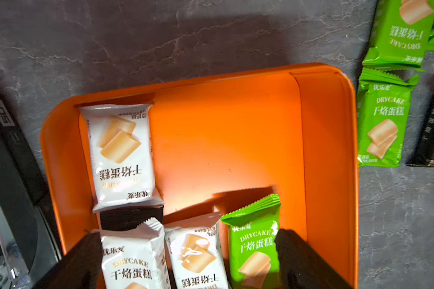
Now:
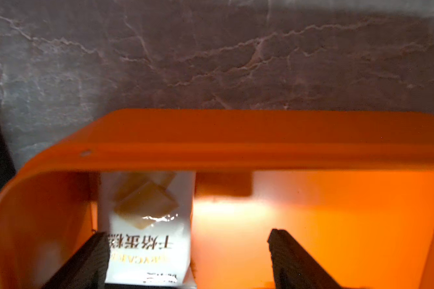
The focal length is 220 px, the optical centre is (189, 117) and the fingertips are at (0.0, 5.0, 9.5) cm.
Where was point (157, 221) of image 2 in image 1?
[129, 156]
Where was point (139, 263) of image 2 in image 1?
[122, 187]
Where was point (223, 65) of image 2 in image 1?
[157, 57]
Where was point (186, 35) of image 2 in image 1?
[132, 42]
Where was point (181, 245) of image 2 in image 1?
[147, 170]
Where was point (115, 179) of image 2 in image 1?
[99, 133]
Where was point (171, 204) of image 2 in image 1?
[136, 143]
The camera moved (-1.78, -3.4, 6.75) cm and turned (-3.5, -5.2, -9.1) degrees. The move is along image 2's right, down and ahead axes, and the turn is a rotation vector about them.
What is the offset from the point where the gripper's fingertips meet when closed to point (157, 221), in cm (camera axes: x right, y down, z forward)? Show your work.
In image 1: (129, 156)
Lens distortion: small
Without the rotation = (129, 156) rotated by (3.5, 5.2, 9.1) degrees = (146, 134)
Disparity in y = 134 - 221 = -87 px
Pixels from centre = 134 - 117 = 17 px
Depth = (focal length · move down - pixels from centre · move ahead) / disparity = (220 · (-3.4) - 17 · 6.75) / (-87) = (-748 - 114.75) / (-87) = -862.75 / (-87) = 9.9 cm
Right of the camera ≈ -1.4 cm
Down from the camera ≈ 4.4 cm
Offset = (right, down, depth) - fingertips = (-1.4, 4.4, 9.9) - (0.0, 5.0, 9.5) = (-1.4, -0.6, 0.4) cm
Between the fingers? maybe
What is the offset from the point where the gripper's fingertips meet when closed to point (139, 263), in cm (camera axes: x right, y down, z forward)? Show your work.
In image 1: (122, 187)
Lens distortion: small
Without the rotation = (122, 187) rotated by (3.5, 5.2, 9.1) degrees = (135, 162)
Disparity in y = 162 - 263 = -101 px
Pixels from centre = 162 - 117 = 45 px
Depth = (focal length · move down - pixels from centre · move ahead) / disparity = (220 · (-3.4) - 45 · 6.75) / (-101) = (-748 - 303.75) / (-101) = -1051.75 / (-101) = 10.4 cm
Right of the camera ≈ -2.4 cm
Down from the camera ≈ 6.5 cm
Offset = (right, down, depth) - fingertips = (-2.4, 6.5, 10.4) - (0.0, 5.0, 9.5) = (-2.4, 1.5, 0.9) cm
Between the fingers? maybe
